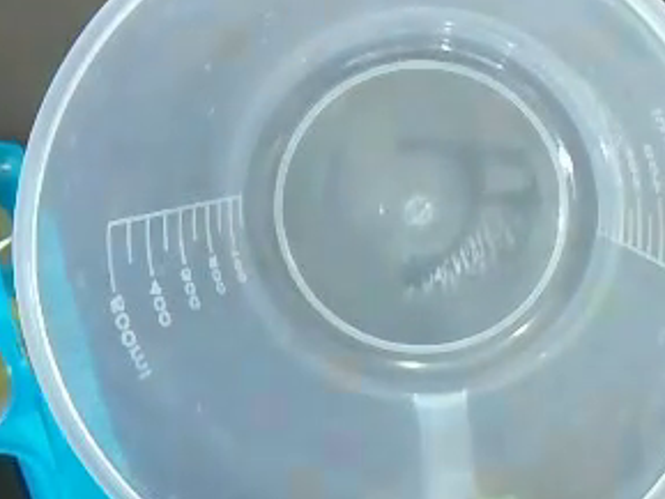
[INFO] nearer to lens (pixel (72, 311) / pixel (371, 288)): pixel (72, 311)
[INFO] nearer to lens (pixel (83, 21) / pixel (337, 231)): pixel (337, 231)
[INFO] distance from camera to pixel (442, 254): 8.1in
[INFO] distance from pixel (502, 242) to pixel (516, 150): 0.9in
[INFO] pixel (516, 150) depth (from camera): 7.7in
[INFO] pixel (502, 242) depth: 8.0in
